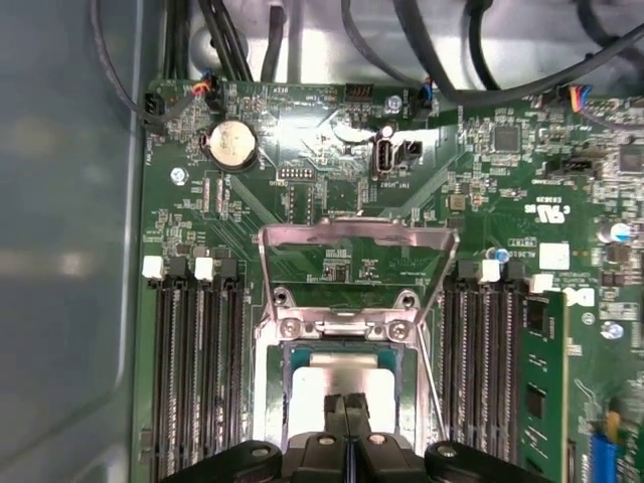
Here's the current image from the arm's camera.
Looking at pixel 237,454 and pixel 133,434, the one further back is pixel 133,434.
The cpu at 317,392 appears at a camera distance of 0.167 m.
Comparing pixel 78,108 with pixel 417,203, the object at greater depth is pixel 417,203.
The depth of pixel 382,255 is 0.178 m.
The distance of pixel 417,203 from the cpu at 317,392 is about 0.093 m.
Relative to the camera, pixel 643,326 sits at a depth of 0.179 m.
